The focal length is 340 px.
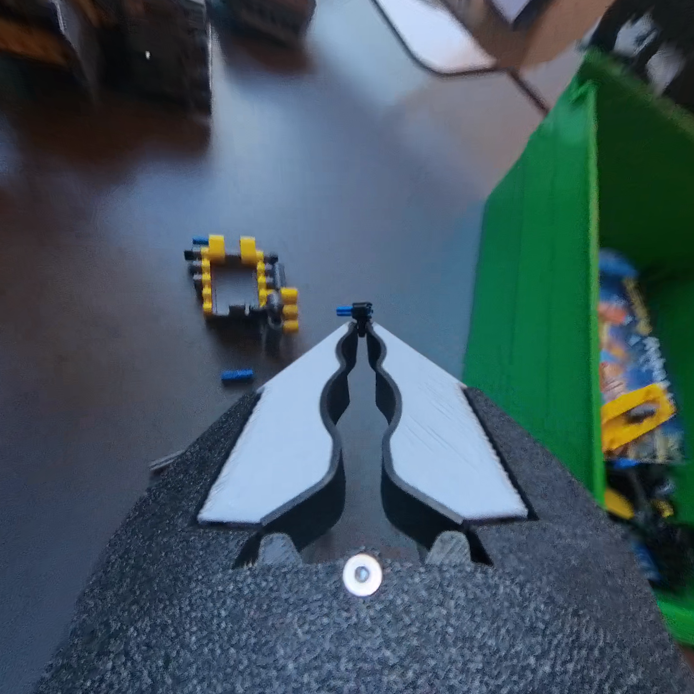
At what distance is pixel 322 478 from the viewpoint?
70mm

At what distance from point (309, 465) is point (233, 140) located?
0.23 m

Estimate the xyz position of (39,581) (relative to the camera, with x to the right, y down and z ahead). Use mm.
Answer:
(-117, 91, 132)

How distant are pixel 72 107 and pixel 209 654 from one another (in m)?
0.27

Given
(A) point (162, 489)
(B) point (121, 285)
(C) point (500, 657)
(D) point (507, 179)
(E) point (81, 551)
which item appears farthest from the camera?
(D) point (507, 179)

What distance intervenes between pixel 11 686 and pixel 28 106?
26.2cm

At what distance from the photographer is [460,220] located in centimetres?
26.6

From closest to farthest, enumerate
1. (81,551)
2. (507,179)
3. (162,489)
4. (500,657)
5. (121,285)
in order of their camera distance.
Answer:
(500,657)
(162,489)
(81,551)
(121,285)
(507,179)

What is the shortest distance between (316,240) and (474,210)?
14.2 centimetres

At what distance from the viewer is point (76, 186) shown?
188 mm

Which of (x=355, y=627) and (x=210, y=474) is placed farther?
(x=210, y=474)

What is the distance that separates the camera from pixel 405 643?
0.04 metres

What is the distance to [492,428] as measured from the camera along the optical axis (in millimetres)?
81

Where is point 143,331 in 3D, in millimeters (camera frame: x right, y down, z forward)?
(-100, -7, 173)

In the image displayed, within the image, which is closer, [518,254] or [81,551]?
[81,551]

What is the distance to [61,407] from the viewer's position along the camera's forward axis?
154 millimetres

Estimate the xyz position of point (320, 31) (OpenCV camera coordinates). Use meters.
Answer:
(-0.020, -0.256, 0.287)

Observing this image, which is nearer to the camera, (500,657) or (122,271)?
(500,657)

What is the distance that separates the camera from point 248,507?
6.5 centimetres

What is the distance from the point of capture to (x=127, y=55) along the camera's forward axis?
0.624 ft

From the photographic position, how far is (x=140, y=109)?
21.4 centimetres

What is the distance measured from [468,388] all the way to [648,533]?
0.736 feet

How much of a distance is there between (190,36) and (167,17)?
1.3 centimetres
